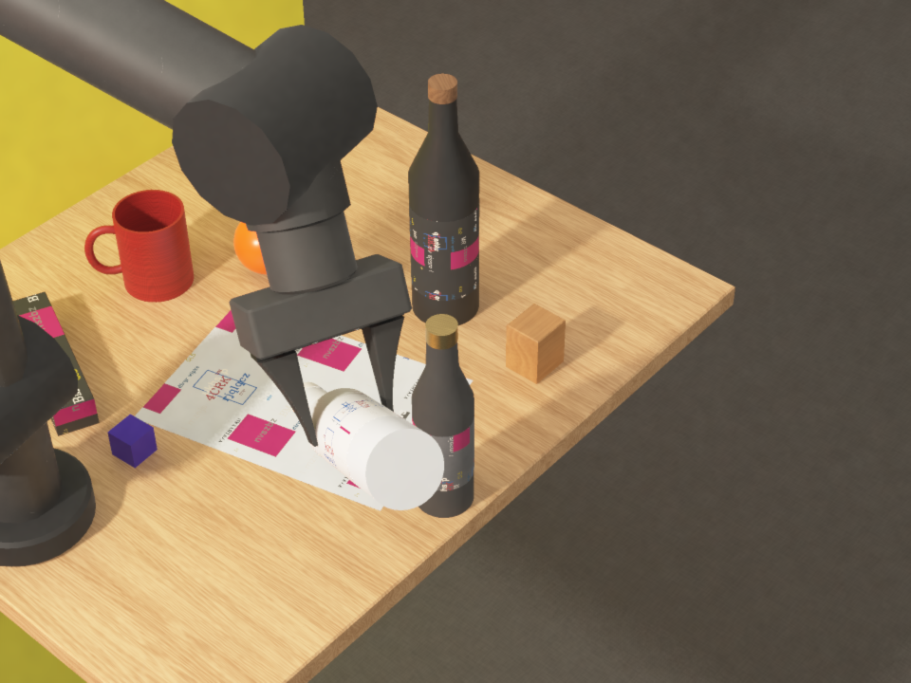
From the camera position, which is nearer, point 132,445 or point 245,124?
point 245,124

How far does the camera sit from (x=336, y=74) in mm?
1224

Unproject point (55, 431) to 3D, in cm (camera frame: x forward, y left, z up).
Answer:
(178.1, 42.0, -9.4)

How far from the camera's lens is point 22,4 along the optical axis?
3.963 feet

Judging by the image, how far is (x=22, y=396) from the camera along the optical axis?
1.539 metres

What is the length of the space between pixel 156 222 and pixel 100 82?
28.78 inches

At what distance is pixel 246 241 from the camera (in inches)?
75.70

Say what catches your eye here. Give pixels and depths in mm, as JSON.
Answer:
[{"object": "bottle", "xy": [447, 417], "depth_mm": 1594}]

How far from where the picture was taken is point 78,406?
1760mm

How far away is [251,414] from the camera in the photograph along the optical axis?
1.797 meters

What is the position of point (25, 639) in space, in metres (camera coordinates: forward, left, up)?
(2.377, 0.603, -0.418)

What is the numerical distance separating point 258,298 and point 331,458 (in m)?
0.132

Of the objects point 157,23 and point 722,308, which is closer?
point 157,23

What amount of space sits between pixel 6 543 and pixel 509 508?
1.355 m

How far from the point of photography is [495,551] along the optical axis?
110.24 inches

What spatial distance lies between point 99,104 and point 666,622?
124.5cm

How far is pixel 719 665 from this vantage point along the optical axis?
8.619 feet

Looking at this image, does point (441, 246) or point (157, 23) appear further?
point (441, 246)
